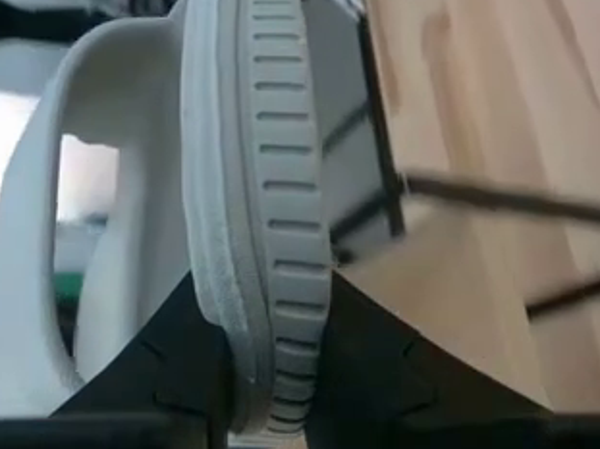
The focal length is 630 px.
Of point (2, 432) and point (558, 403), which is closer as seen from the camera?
point (2, 432)

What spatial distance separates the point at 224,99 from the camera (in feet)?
0.278

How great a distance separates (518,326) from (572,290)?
173mm

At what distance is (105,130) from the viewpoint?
0.480ft

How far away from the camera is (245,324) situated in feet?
0.262

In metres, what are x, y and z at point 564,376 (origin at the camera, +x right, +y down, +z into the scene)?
(0.146, 0.085, 0.384)

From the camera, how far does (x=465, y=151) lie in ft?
1.561

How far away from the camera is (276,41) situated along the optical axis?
0.295 feet

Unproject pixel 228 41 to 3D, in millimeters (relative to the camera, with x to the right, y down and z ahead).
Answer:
(-10, -27, 89)

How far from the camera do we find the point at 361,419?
71mm

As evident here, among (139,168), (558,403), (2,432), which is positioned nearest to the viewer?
(2,432)

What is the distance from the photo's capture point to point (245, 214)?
0.261ft

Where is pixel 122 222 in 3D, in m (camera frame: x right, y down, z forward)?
(-0.044, 0.000, 0.150)

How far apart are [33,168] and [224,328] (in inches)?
2.47

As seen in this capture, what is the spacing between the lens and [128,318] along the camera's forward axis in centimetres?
14.3

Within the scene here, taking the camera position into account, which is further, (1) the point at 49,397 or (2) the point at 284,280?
(1) the point at 49,397

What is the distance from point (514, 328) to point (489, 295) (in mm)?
13

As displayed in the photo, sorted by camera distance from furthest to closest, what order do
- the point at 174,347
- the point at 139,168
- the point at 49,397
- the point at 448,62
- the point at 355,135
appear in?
the point at 355,135, the point at 448,62, the point at 139,168, the point at 49,397, the point at 174,347

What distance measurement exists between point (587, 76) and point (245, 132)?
0.361m

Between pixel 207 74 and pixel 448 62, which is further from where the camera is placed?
pixel 448 62

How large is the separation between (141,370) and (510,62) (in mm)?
431

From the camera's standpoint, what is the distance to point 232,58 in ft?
0.288

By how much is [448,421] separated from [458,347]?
7.57 inches
